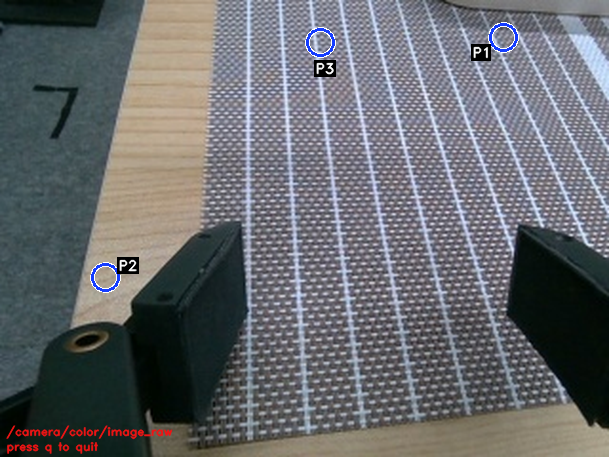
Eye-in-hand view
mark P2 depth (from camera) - 11.1 cm.
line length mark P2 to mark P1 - 17.5 cm.
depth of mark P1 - 16.8 cm.
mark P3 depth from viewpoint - 15.9 cm.
